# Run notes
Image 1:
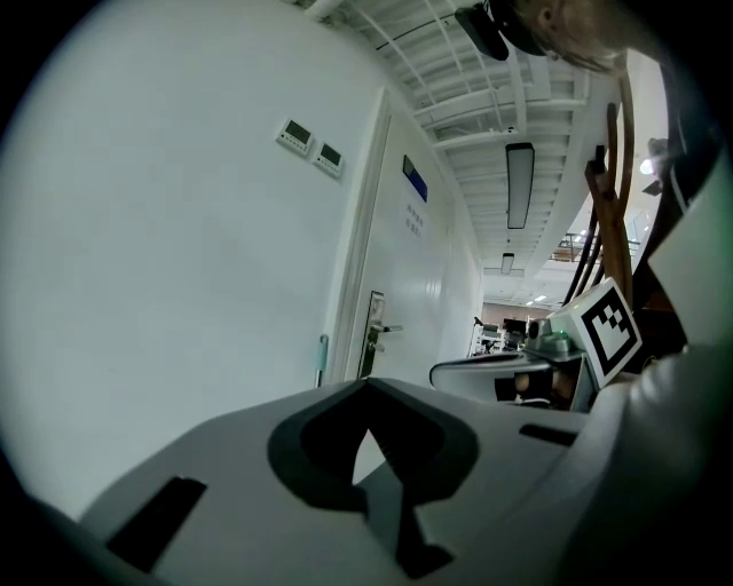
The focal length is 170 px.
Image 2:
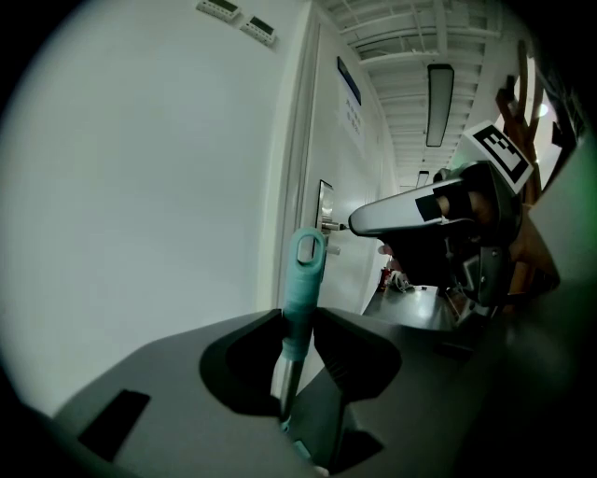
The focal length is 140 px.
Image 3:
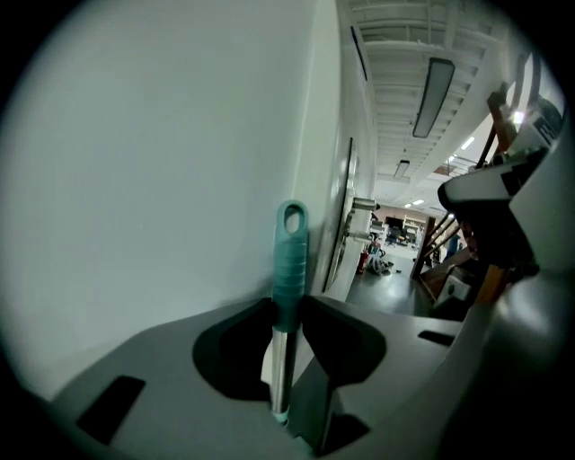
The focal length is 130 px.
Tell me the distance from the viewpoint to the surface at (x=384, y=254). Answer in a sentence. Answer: The surface at (x=384, y=254) is at a depth of 337.9 cm.
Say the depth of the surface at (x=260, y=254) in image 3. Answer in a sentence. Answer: The distance from the camera to the surface at (x=260, y=254) in image 3 is 10.4 cm.
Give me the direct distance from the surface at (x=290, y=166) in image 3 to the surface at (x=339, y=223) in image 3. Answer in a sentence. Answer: The Euclidean distance from the surface at (x=290, y=166) in image 3 to the surface at (x=339, y=223) in image 3 measures 19.3 cm.
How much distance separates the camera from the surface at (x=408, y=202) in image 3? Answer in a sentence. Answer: In camera coordinates, the surface at (x=408, y=202) in image 3 has a depth of 508.4 cm.
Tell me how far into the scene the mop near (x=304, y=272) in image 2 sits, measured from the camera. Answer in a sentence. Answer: The mop near (x=304, y=272) in image 2 appears at a camera distance of 9.4 cm.
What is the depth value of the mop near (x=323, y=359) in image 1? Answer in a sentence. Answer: The camera is separated from the mop near (x=323, y=359) in image 1 by 46.5 cm.
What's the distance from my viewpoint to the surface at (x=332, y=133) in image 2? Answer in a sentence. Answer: The z-distance from the camera to the surface at (x=332, y=133) in image 2 is 39.7 cm.
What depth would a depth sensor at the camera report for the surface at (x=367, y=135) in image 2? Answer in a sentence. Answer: From where the picture was taken, the surface at (x=367, y=135) in image 2 is about 69.1 cm away.
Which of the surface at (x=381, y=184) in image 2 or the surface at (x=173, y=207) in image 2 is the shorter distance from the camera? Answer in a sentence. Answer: Weighing the surface at (x=381, y=184) in image 2 against the surface at (x=173, y=207) in image 2 for camera distance, the nearer is the surface at (x=173, y=207) in image 2.
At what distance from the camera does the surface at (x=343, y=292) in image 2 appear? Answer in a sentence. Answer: The camera's distance to the surface at (x=343, y=292) in image 2 comes out to 71.1 cm.
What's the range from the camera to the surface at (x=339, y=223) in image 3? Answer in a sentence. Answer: The surface at (x=339, y=223) in image 3 lies at roughly 25.7 cm from the camera.
